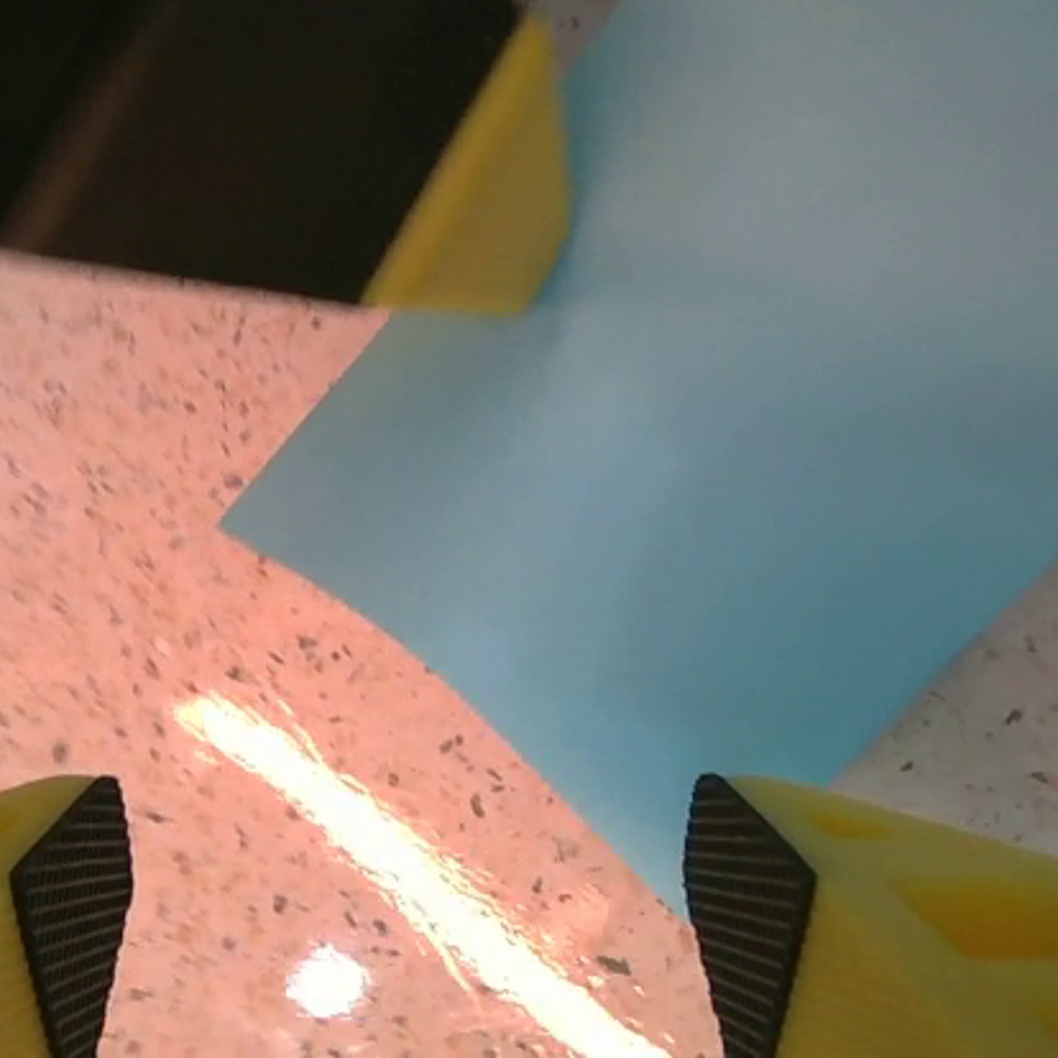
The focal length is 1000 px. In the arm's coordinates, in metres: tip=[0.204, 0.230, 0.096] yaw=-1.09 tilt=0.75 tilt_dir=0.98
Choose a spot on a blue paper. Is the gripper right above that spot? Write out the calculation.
Blue paper: pixel (867, 328)
Spot straight below the gripper: (611, 743)
Offset right in the image ~ 0.044 m
Offset up in the image ~ 0.059 m
Image right, in the arm's axes = (cos(yaw), sin(yaw)) = (cos(-1.09), sin(-1.09)) = (0.462, -0.887)
Image up, in the arm's axes = (-sin(yaw), cos(yaw)) = (0.887, 0.462)
Move = offset right * image right + offset up * image up = 0.044 * (0.462, -0.887) + 0.059 * (0.887, 0.462) = (0.073, -0.012) m
Goal = tip + move = (0.204, 0.230) + (0.073, -0.012) = (0.277, 0.218) m
Distance to move = sqrt(0.073**2 + (-0.012)**2) = 0.074 m
Lined up (within 0.02 m)? 0.074 >= 0.02, so no
